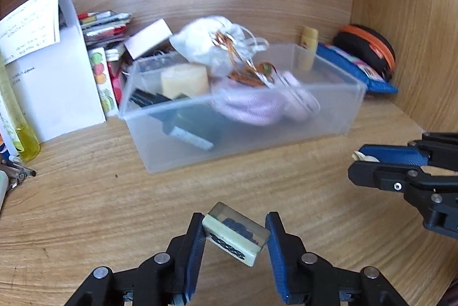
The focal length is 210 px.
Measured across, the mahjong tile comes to 22 millimeters.
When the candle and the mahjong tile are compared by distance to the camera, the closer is the mahjong tile.
